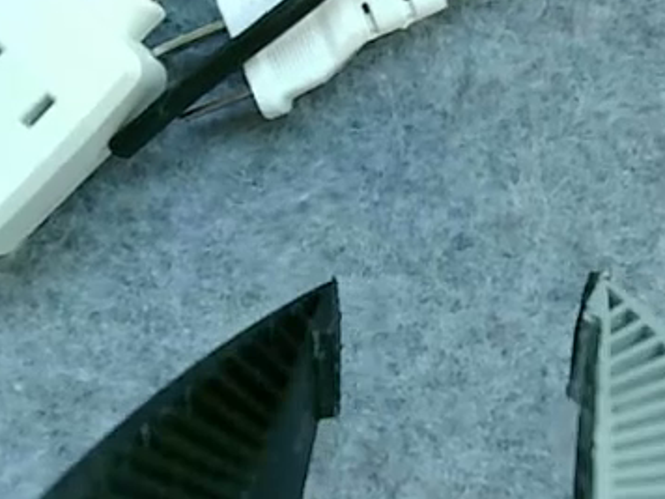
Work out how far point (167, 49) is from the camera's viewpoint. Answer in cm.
16.6

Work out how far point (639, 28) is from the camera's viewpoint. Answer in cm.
16.0

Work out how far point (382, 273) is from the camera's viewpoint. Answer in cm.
16.9

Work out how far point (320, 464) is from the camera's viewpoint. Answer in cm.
17.3

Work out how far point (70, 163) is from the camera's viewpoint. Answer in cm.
15.4

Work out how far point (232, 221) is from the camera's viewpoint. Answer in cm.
17.0

